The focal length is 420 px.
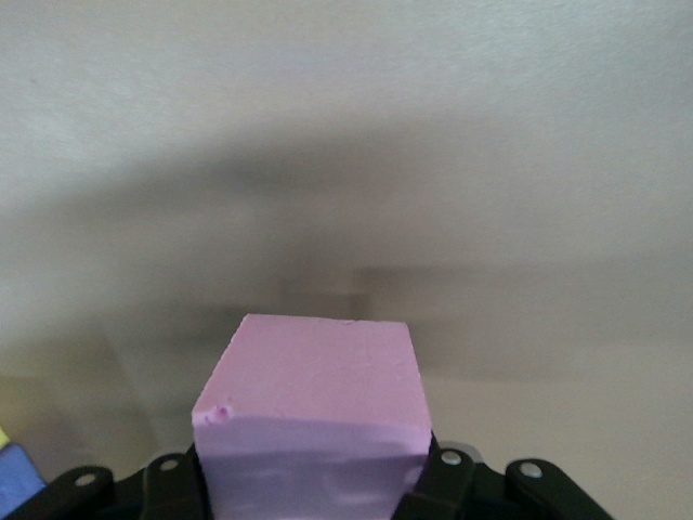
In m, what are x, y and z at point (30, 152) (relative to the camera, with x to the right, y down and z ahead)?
(-0.157, -0.054, 0.205)

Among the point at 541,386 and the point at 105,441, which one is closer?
the point at 541,386

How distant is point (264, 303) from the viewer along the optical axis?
8.69 inches

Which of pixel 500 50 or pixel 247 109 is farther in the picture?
pixel 247 109

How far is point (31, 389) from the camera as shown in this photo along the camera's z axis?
269 millimetres

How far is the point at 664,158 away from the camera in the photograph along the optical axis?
6.65 inches

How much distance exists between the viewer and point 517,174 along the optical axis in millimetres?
179

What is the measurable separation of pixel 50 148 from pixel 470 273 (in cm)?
21.2

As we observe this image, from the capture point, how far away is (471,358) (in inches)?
8.51

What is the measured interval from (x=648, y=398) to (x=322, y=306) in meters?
0.17

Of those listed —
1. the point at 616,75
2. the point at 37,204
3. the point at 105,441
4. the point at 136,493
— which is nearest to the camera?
the point at 136,493

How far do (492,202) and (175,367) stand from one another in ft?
0.65

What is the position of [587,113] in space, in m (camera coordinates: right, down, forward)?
(0.095, -0.059, 0.166)

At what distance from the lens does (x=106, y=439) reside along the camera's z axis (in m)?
0.28

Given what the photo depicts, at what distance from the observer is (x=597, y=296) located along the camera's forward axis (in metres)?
0.20

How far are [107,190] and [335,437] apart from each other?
17.5cm

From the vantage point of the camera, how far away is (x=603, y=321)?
199 mm
